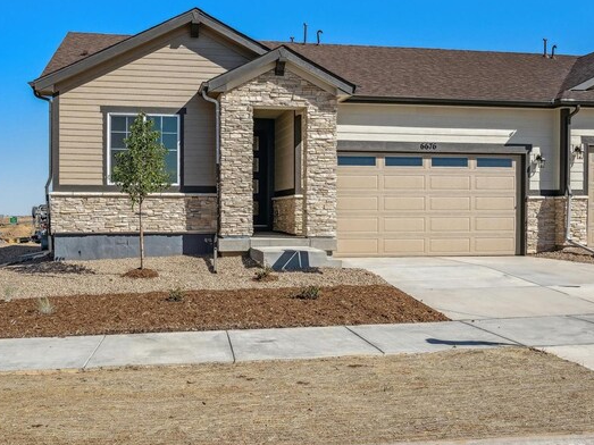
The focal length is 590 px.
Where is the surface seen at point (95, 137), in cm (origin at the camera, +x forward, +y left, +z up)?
(1364, 468, 197)

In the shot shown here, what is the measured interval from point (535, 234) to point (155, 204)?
10032mm

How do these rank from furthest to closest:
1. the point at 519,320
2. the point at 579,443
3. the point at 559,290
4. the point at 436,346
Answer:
1. the point at 559,290
2. the point at 519,320
3. the point at 436,346
4. the point at 579,443

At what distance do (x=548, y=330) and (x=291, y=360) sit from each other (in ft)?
12.5

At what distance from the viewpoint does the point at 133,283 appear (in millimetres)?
10920

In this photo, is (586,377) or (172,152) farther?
(172,152)

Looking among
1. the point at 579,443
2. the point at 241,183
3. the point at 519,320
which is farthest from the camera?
the point at 241,183

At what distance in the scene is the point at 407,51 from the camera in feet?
60.8

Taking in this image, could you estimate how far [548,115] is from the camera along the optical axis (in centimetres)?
1612

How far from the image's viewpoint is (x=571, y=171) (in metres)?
16.0

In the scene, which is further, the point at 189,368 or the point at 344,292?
the point at 344,292

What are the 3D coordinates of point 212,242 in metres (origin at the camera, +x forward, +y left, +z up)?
(13.89, 1.98, -0.47)

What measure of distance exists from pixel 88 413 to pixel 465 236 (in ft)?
41.3

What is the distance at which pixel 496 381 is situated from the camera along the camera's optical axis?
5.88 m

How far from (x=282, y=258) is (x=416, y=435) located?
794 cm

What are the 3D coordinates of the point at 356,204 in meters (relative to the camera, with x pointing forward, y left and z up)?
(15.03, -1.49, 0.45)

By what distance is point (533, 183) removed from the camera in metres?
16.1

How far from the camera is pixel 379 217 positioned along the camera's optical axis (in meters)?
15.2

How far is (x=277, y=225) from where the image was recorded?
15720mm

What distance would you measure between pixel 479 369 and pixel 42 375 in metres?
4.56

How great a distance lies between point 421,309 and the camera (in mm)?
9456

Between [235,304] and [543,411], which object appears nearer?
[543,411]

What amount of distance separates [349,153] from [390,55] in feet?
15.9
